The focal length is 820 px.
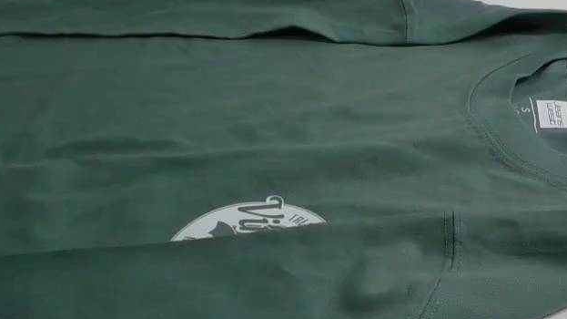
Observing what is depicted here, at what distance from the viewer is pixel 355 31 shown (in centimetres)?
57.2

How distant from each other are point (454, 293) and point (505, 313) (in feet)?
0.078

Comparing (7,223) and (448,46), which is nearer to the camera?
(7,223)

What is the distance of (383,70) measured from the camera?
527mm

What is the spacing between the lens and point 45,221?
0.417m

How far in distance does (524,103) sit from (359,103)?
9.8cm

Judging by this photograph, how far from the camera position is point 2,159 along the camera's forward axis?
0.455 meters

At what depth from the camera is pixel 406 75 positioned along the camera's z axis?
0.519 meters

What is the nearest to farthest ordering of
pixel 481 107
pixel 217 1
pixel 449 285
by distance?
pixel 449 285 < pixel 481 107 < pixel 217 1

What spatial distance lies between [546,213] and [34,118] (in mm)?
301

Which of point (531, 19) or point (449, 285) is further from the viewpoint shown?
point (531, 19)

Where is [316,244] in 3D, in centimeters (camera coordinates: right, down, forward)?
(1.5, 4.0, 38.2)

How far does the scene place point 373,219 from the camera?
39.2cm

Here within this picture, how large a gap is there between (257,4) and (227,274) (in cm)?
28.7

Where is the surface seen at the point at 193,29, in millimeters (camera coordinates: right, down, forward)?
(-63, -91, 595)

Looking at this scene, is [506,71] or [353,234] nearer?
[353,234]

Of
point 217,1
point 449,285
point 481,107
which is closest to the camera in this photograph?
point 449,285

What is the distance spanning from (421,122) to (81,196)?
7.44 inches

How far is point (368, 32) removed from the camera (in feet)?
1.861

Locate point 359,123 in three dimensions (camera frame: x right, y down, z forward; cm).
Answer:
(4.4, -2.1, 47.8)

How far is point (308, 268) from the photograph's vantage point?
0.370 meters

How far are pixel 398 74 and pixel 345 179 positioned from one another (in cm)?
12.0

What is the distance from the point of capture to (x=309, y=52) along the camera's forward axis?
563 mm
